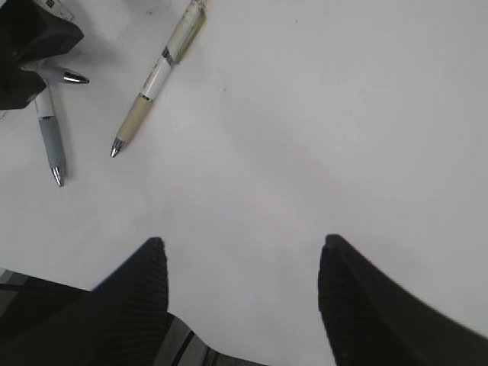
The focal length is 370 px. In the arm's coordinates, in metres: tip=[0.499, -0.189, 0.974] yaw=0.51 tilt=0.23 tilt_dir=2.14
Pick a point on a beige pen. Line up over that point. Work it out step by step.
Beige pen: at (156, 80)
Where the gripper would land: (240, 154)
Error right in the picture ≈ -0.065 m
Error up in the picture ≈ 0.058 m
Picture right, in the arm's axes = (cos(yaw), sin(yaw)) = (cos(0.51), sin(0.51)) = (0.873, 0.488)
Picture up, in the arm's axes = (-sin(yaw), cos(yaw)) = (-0.488, 0.873)
Move = error right × picture right + error up × picture up = -0.065 × (0.873, 0.488) + 0.058 × (-0.488, 0.873) = (-0.085, 0.019) m
Target = tip + move = (0.499, -0.189) + (-0.085, 0.019) = (0.414, -0.170) m
Length of the move = √((-0.085)² + 0.019²) = 0.087 m
Lined up before moving (within 0.02 m)? 0.087 ≥ 0.02, so no
